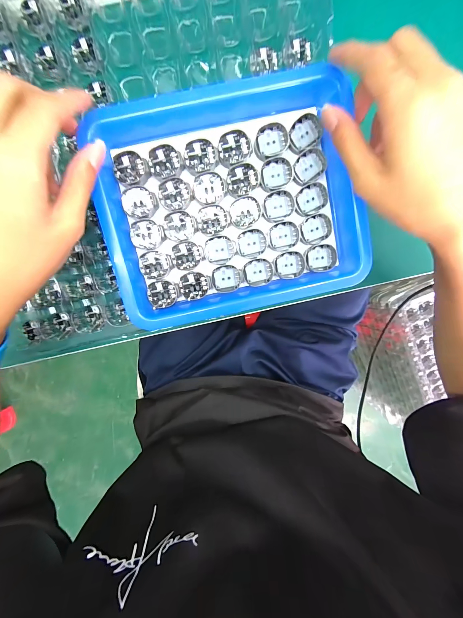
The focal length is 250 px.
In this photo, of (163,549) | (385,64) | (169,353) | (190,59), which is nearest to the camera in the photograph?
(385,64)

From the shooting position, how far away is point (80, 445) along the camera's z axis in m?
1.018

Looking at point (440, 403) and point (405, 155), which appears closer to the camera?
point (405, 155)

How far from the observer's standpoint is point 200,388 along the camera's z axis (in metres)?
0.380

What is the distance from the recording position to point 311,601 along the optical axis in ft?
0.490

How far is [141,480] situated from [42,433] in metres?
0.987

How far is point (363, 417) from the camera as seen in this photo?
103.1cm

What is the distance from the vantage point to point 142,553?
0.211m

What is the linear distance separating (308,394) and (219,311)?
0.763 feet

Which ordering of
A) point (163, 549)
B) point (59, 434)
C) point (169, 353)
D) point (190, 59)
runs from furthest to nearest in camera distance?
point (59, 434) → point (169, 353) → point (190, 59) → point (163, 549)

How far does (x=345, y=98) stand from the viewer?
0.201 metres

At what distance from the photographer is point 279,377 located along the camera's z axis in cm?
39.1

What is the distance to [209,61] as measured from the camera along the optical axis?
0.231m

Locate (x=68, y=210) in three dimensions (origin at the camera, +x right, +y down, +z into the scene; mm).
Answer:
(-112, -68, 173)

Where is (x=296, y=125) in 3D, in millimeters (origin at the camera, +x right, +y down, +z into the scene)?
(55, -157, 214)

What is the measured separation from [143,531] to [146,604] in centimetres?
6.5

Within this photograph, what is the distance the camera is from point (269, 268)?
9.09 inches

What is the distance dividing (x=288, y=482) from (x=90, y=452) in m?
1.096

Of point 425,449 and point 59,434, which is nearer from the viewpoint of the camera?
point 425,449

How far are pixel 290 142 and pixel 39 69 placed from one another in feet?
0.733

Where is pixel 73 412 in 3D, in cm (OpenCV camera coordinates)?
(-62.3, 40.6, 98.7)

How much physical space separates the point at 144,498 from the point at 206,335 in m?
0.222
